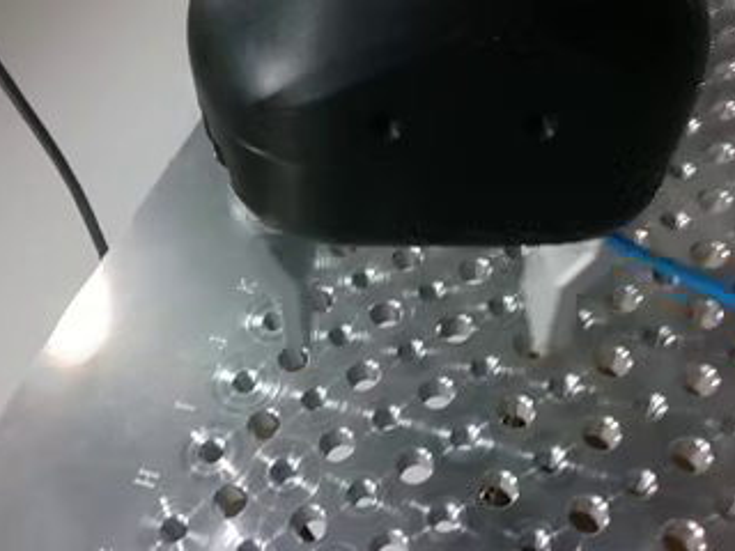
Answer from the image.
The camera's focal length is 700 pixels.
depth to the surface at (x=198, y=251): 216 millimeters
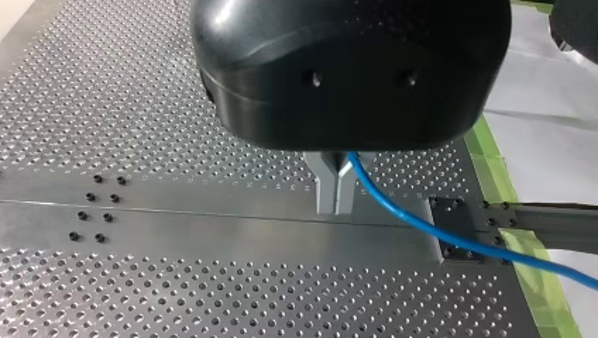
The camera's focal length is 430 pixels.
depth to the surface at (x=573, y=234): 596 millimeters
